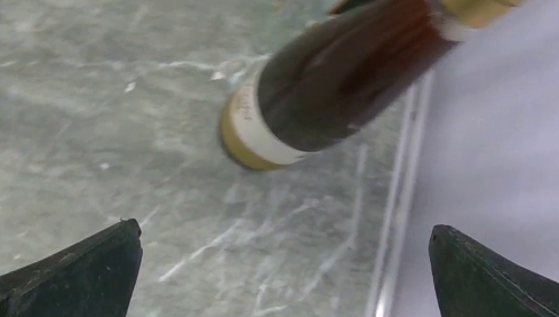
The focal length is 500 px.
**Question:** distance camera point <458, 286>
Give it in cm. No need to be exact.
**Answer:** roughly 11cm

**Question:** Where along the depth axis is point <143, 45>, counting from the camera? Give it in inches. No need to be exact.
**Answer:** roughly 16in

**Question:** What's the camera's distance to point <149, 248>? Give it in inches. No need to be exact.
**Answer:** roughly 15in

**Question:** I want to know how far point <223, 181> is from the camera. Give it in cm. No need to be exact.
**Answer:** roughly 42cm

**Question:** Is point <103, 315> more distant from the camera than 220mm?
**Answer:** no

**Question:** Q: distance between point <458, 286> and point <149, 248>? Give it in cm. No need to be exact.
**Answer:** roughly 31cm

